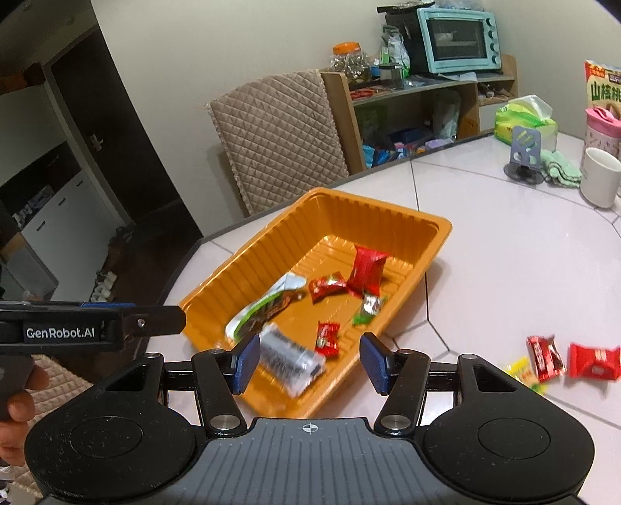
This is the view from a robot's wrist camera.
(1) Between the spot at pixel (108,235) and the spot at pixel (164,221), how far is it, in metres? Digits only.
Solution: 0.62
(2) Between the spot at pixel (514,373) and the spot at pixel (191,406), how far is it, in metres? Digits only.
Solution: 0.35
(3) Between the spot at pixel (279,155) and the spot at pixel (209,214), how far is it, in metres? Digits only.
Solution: 0.54
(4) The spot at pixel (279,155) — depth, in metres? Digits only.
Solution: 1.04
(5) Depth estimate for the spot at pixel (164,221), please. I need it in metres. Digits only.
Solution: 2.51
